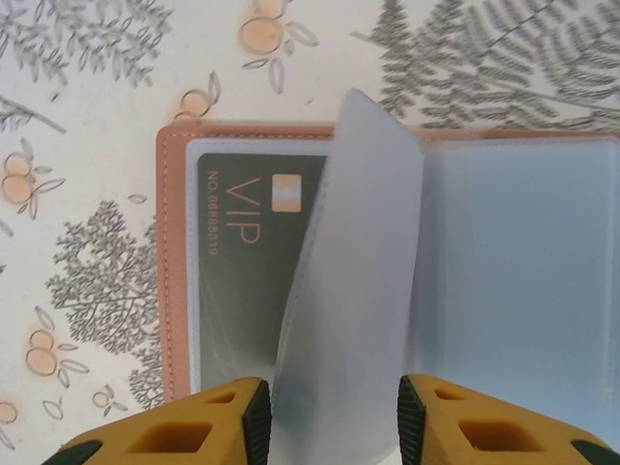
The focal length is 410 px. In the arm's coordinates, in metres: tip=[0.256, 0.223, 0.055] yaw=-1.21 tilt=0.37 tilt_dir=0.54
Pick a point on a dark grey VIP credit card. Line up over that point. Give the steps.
Dark grey VIP credit card: pixel (239, 291)
Going straight down, the gripper lands at: (339, 367)
Offset right in the picture ≈ -0.032 m
Offset up in the picture ≈ 0.017 m
Picture right, in the arm's axes = (cos(yaw), sin(yaw)) = (cos(-1.21), sin(-1.21)) = (0.353, -0.936)
Picture up, in the arm's axes = (-sin(yaw), cos(yaw)) = (0.936, 0.353)
Move = offset right * picture right + offset up * picture up = -0.032 * (0.353, -0.936) + 0.017 * (0.936, 0.353) = (0.005, 0.036) m
New position = tip + move = (0.256, 0.223) + (0.005, 0.036) = (0.261, 0.259) m
Length of the move = sqrt(0.005^2 + 0.036^2) = 0.036 m
Lined up before moving (within 0.02 m)? 0.036 >= 0.02, so no
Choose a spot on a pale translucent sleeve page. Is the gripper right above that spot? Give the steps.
Pale translucent sleeve page: pixel (352, 260)
Going straight down, the gripper lands at: (339, 367)
Offset right in the picture ≈ 0.003 m
Offset up in the picture ≈ 0.029 m
Picture right, in the arm's axes = (cos(yaw), sin(yaw)) = (cos(-1.21), sin(-1.21)) = (0.353, -0.936)
Picture up, in the arm's axes = (-sin(yaw), cos(yaw)) = (0.936, 0.353)
Move = offset right * picture right + offset up * picture up = 0.003 * (0.353, -0.936) + 0.029 * (0.936, 0.353) = (0.028, 0.007) m
New position = tip + move = (0.256, 0.223) + (0.028, 0.007) = (0.284, 0.230) m
Length of the move = sqrt(0.028^2 + 0.007^2) = 0.029 m
Lined up (within 0.02 m)? 0.029 >= 0.02, so no
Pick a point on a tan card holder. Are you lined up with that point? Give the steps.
Tan card holder: pixel (171, 260)
Going straight down, the gripper lands at: (339, 367)
Offset right in the picture ≈ -0.056 m
Offset up in the picture ≈ 0.027 m
Picture right, in the arm's axes = (cos(yaw), sin(yaw)) = (cos(-1.21), sin(-1.21)) = (0.353, -0.936)
Picture up, in the arm's axes = (-sin(yaw), cos(yaw)) = (0.936, 0.353)
Move = offset right * picture right + offset up * picture up = -0.056 * (0.353, -0.936) + 0.027 * (0.936, 0.353) = (0.006, 0.062) m
New position = tip + move = (0.256, 0.223) + (0.006, 0.062) = (0.262, 0.285) m
Length of the move = sqrt(0.006^2 + 0.062^2) = 0.062 m
Lined up (within 0.02 m)? 0.062 >= 0.02, so no
